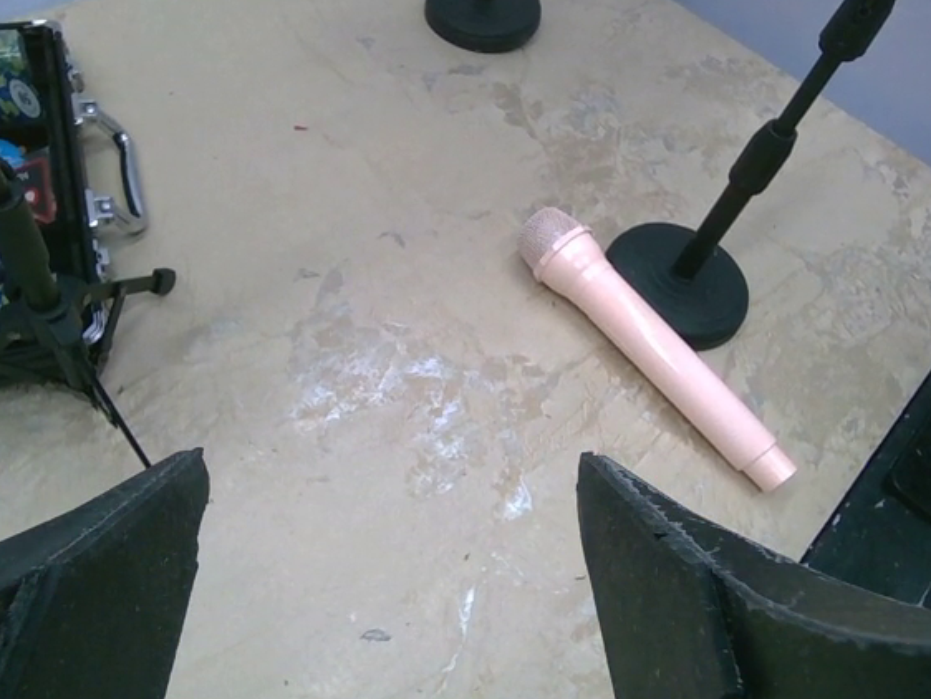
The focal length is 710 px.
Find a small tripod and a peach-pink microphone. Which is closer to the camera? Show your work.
Small tripod: pixel (50, 297), depth ~ 32.3 cm
Peach-pink microphone: pixel (562, 252), depth ~ 47.7 cm
Compare the depths: 32.3 < 47.7
Closer: small tripod
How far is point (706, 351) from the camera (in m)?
0.503
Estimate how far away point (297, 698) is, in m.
0.345
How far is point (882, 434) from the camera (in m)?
0.488
